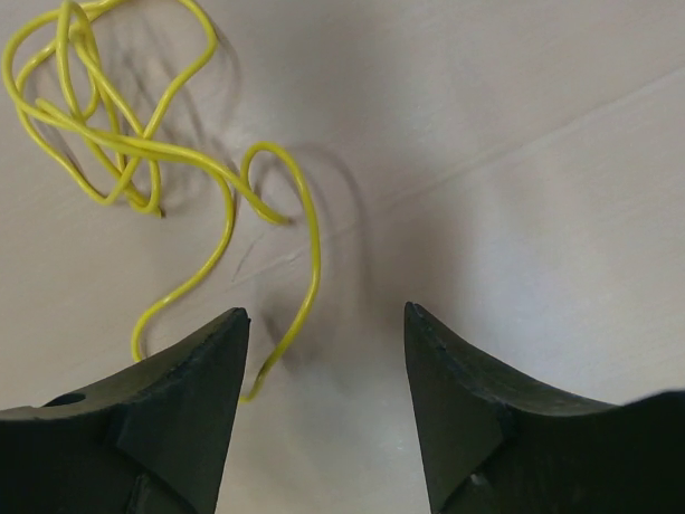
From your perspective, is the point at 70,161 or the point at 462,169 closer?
the point at 462,169

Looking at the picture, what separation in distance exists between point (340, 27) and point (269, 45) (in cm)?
2.3

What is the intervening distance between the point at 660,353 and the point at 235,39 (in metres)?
0.170

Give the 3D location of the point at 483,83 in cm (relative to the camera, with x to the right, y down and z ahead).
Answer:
(4.2, -5.2, 13.2)

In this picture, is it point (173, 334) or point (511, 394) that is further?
point (173, 334)

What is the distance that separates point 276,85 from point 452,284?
0.284 feet

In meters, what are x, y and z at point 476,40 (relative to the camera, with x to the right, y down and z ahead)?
(0.040, -0.064, 0.130)

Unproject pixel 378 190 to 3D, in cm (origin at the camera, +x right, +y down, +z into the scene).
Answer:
(1.2, -2.2, 14.4)

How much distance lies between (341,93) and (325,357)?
90mm

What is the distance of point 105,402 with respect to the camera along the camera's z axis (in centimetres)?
7.0

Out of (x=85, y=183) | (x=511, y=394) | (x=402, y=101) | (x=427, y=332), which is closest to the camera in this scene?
(x=511, y=394)

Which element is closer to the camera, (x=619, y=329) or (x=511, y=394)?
(x=511, y=394)

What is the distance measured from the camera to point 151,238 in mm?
161

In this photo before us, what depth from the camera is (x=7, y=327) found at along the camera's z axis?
180 mm

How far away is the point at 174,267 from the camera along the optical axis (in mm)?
162

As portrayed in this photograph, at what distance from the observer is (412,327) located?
0.431ft

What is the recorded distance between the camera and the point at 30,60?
152 mm

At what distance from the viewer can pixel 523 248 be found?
14.0 cm

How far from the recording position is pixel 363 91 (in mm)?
139

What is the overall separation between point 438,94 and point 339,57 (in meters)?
0.033

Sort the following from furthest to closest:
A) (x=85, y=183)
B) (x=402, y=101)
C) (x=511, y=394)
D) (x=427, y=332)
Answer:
(x=85, y=183) > (x=402, y=101) > (x=427, y=332) > (x=511, y=394)

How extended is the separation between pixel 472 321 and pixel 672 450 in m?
0.115

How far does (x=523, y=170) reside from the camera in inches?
5.33
